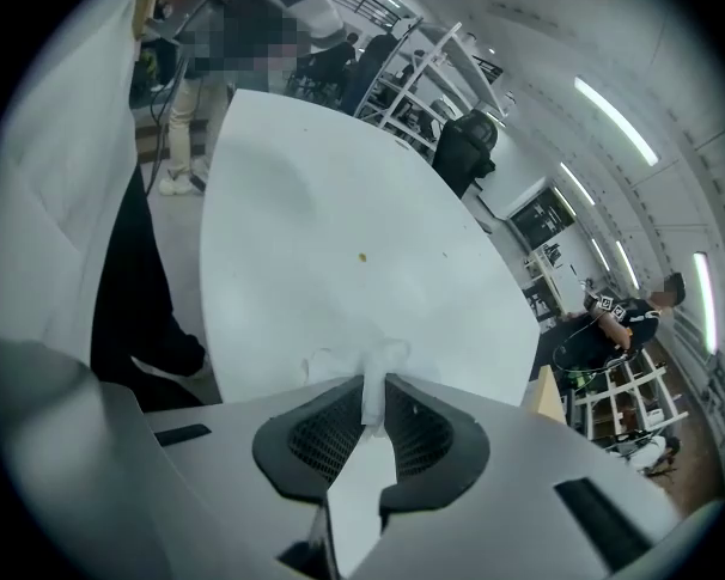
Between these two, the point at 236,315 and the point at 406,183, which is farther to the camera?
the point at 406,183

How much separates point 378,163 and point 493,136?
33.84 inches

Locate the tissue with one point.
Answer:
(378, 366)

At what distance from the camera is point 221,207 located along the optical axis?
0.403 feet

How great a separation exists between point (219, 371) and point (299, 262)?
91 millimetres

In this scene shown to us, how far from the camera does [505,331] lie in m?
0.245

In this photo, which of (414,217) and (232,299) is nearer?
(232,299)

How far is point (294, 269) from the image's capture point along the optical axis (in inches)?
5.17

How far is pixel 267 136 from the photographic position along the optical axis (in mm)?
195

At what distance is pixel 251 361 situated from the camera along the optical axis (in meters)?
0.092

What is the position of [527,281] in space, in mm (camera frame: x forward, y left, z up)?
(3494, -4064, 202)

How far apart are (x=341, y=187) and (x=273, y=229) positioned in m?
0.118

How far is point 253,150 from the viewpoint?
170 mm

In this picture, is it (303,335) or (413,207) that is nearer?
(303,335)

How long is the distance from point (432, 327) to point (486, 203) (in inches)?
271.46

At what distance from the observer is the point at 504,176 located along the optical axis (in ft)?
13.709

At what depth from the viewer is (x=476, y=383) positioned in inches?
6.41

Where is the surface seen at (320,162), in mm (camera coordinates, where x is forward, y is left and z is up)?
(219, 61, 177)
